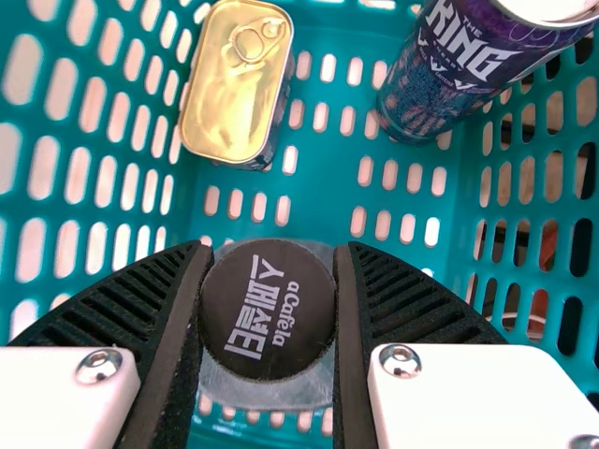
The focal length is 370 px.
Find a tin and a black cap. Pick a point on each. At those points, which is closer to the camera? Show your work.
Tin: at (238, 94), depth ≈ 22.2 cm
Black cap: at (267, 296), depth ≈ 9.8 cm
Comparison: 9.8 < 22.2
Closer: black cap
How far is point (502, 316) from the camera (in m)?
0.20
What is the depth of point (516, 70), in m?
0.14
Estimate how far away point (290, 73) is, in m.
0.24
